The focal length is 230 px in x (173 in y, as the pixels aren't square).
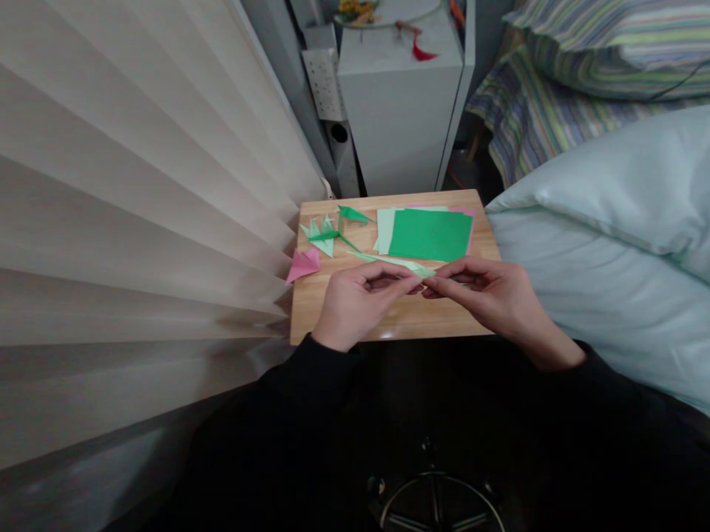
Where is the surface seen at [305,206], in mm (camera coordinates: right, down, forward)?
(-110, -181, 559)

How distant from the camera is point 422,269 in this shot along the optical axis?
0.798 ft

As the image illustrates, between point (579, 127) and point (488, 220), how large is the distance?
323mm

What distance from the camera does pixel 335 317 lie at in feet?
0.71

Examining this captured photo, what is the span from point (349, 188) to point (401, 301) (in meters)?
0.68

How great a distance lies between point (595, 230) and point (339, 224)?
447mm

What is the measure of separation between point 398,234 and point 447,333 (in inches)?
10.41

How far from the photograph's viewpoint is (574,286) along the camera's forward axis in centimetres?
32.6

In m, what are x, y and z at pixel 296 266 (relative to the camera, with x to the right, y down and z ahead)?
(-0.108, 0.000, 0.459)

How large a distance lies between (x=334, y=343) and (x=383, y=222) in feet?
1.21

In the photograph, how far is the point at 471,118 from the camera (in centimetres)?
95.0

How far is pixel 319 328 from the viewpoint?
0.22 metres

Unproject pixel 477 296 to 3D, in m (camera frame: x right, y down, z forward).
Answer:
(0.108, 0.036, 0.194)

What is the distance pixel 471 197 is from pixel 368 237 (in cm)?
25.7

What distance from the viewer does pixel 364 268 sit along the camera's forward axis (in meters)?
0.23

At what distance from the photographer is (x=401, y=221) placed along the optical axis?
49.4cm

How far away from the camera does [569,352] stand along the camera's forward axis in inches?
6.86

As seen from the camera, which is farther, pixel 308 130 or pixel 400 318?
pixel 308 130

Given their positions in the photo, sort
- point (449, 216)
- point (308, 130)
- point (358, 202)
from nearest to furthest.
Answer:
point (449, 216) < point (358, 202) < point (308, 130)

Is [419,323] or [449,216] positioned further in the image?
[449,216]

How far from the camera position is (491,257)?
41.6 cm

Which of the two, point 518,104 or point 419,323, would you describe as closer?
point 419,323

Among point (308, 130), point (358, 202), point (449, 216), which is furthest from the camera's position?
point (308, 130)
